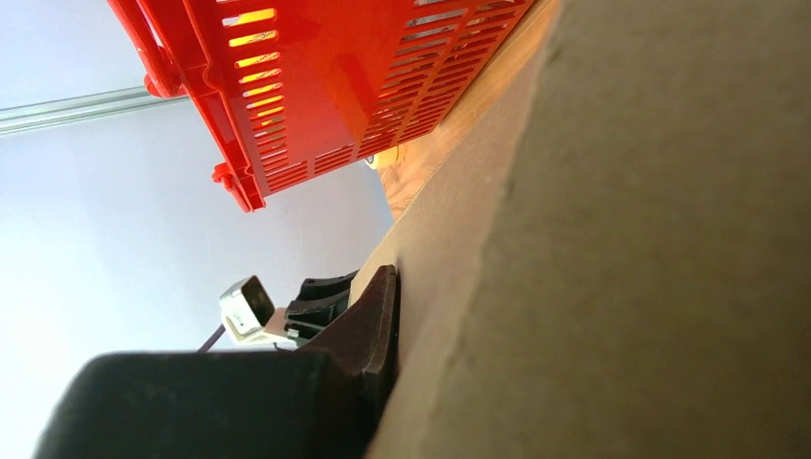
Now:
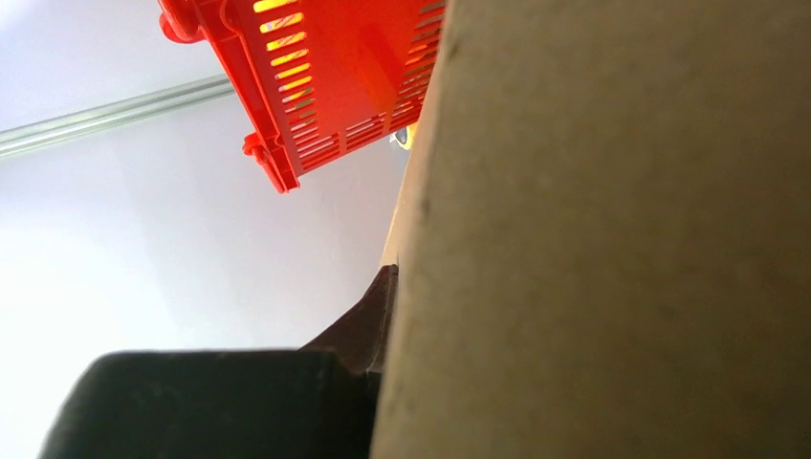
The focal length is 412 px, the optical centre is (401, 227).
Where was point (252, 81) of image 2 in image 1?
[226, 120]
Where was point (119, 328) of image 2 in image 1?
[64, 332]
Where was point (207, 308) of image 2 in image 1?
[161, 314]
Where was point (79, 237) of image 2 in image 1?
[25, 236]
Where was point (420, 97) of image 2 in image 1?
[387, 129]
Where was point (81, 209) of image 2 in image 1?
[28, 207]
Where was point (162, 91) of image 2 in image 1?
[125, 89]
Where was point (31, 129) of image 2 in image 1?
out of view
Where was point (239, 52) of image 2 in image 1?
[217, 100]
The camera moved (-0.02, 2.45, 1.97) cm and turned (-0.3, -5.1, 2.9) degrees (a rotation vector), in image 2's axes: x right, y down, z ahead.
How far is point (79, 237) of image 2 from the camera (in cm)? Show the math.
Match in image 1: (25, 236)
Lens distortion: small
Corrected for the turn = (25, 236) rotated by (0.3, 5.1, -2.9) degrees = (88, 250)
Parallax in y = 250 − 237 = 13 px
Pixels from centre = 250 − 227 = 23 px
Depth = (focal length × move down − pixels from centre × move ahead) ÷ parallax = (412 × 2.45 − 23 × 1.97) ÷ 13 = (1009.4 − 45.31) ÷ 13 = 964.09 ÷ 13 = 74.2 cm
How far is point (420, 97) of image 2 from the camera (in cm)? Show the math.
Match in image 1: (387, 129)
Lens distortion: small
Corrected for the turn = (387, 129) rotated by (0.3, 5.1, -2.9) degrees = (419, 127)
Parallax in y = 127 − 97 = 30 px
Pixels from centre = 127 − 227 = -100 px
Depth = (focal length × move down − pixels from centre × move ahead) ÷ parallax = (412 × 2.45 − (-100) × 1.97) ÷ 30 = (1009.4 − (-197)) ÷ 30 = 1206.4 ÷ 30 = 40.2 cm
